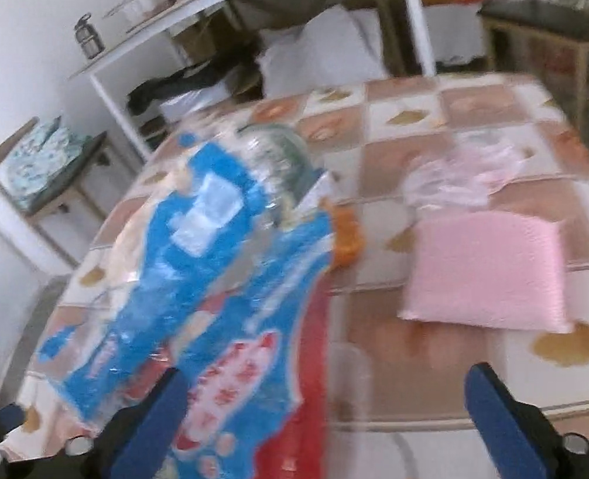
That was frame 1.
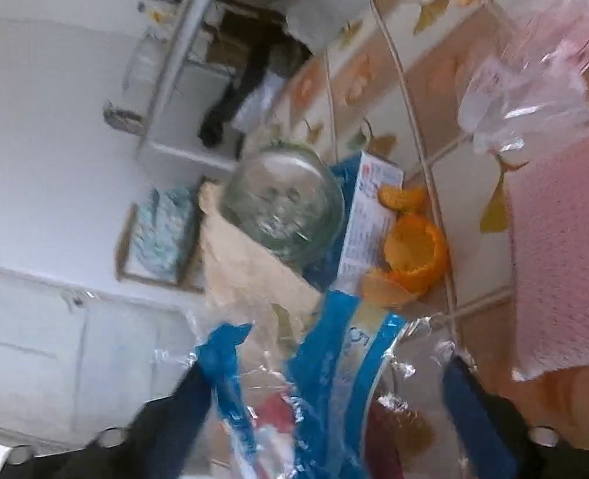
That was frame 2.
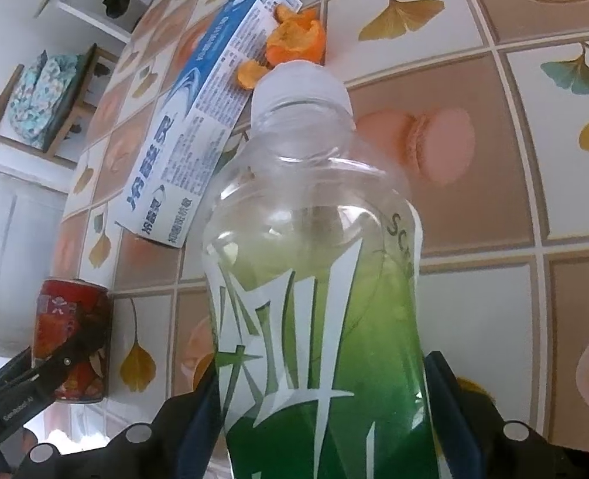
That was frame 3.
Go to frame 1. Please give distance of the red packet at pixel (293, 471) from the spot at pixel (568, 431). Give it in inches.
5.8 inches.
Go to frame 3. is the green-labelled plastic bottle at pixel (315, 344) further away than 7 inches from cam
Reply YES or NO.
NO.
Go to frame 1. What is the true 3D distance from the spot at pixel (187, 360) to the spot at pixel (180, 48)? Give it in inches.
74.4 inches.
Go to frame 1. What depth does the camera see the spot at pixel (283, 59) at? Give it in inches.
50.7 inches.
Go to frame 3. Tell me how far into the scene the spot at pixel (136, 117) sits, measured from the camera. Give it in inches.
13.7 inches.
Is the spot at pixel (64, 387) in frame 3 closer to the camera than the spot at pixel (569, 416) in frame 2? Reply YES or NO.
NO.
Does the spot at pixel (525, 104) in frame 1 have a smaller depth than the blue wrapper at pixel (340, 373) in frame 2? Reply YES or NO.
NO.
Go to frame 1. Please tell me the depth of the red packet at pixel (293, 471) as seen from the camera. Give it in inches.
5.4 inches.
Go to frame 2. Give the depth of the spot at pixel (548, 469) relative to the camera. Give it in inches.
1.9 inches.
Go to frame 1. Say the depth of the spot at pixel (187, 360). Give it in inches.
7.6 inches.
